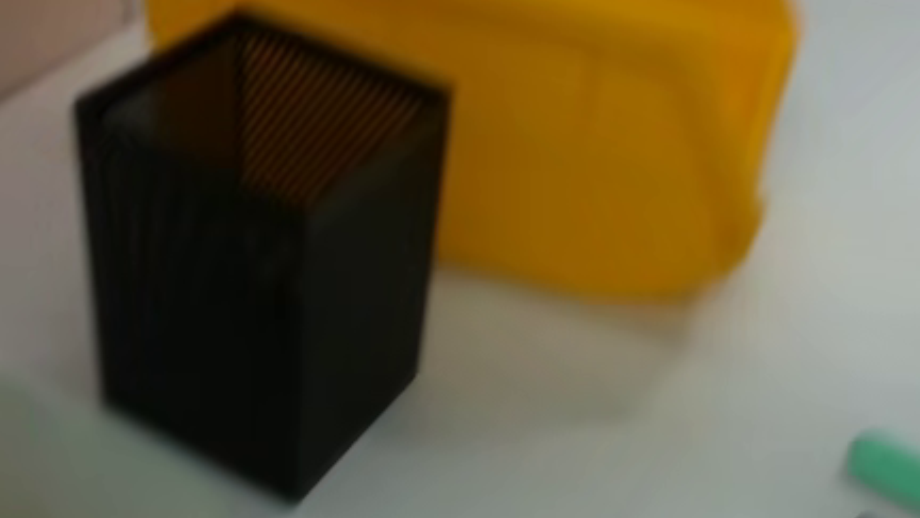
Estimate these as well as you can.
> To get to the pen holder at <260, 165>, does the yellow bin at <674, 52> need to travel up or down in the frame? Answer in JSON.
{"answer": "down"}
> Please say whether the pen holder at <260, 165> is narrow enough for gripper fingers that open to 50 mm. Answer in JSON.
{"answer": false}
> in the image, relative to the yellow bin at <674, 52>, is the pen holder at <260, 165> left or right? Answer in JSON.
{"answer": "left"}
